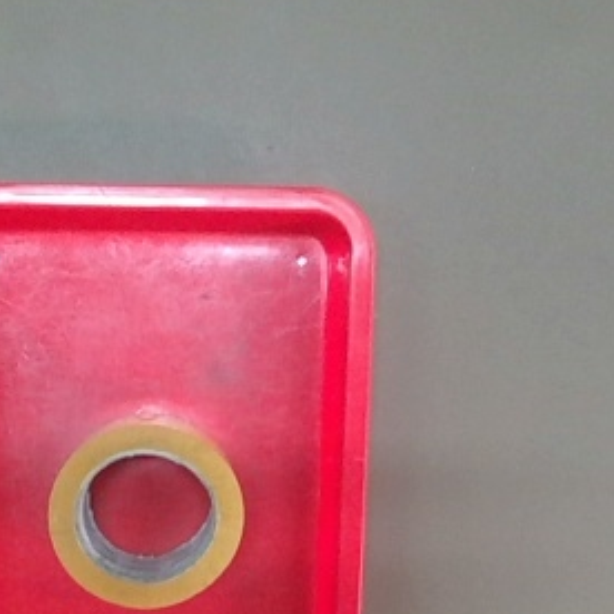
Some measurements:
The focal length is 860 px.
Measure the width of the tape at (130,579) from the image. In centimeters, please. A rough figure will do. 11
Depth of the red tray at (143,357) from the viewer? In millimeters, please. 530
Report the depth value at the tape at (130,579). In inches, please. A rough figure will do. 20
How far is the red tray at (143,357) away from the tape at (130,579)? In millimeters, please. 135
